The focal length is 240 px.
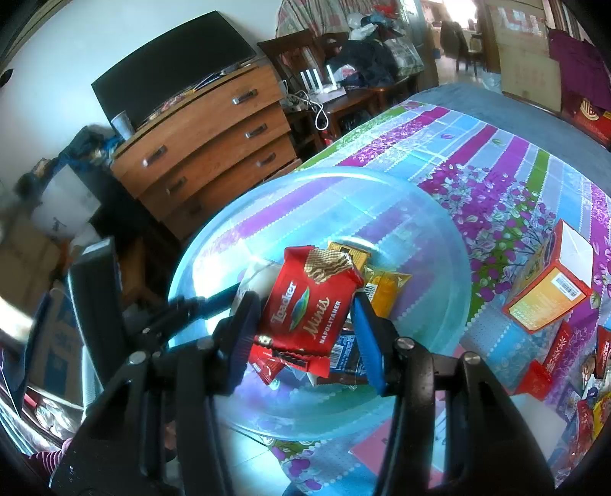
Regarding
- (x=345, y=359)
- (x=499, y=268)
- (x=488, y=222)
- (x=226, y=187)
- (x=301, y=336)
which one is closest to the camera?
(x=301, y=336)

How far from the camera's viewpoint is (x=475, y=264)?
0.964 ft

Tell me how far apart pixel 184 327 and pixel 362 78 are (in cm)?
162.9

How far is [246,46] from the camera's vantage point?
926 millimetres

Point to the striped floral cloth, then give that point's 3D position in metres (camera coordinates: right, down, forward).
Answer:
[496, 183], at (0.424, -0.130, 0.366)

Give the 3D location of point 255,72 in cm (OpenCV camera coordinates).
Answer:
(-19.2, -71.8, 78.2)

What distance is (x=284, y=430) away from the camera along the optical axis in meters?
0.138

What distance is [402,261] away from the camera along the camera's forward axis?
1.122 ft

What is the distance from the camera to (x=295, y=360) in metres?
0.111

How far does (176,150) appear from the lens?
0.800 metres

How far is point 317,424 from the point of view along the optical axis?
0.137 m

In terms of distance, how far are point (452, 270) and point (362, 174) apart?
0.627 ft

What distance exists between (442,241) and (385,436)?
8.71 inches

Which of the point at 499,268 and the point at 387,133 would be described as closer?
the point at 499,268

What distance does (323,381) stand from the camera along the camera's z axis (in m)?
0.235

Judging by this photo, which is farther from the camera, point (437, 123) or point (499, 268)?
point (437, 123)

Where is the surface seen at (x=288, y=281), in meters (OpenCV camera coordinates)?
(-0.007, 0.019, 0.117)

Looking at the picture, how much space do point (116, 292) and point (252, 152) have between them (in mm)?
1076

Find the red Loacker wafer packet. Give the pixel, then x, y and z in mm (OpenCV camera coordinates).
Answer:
(305,312), at (2, 33, 109)
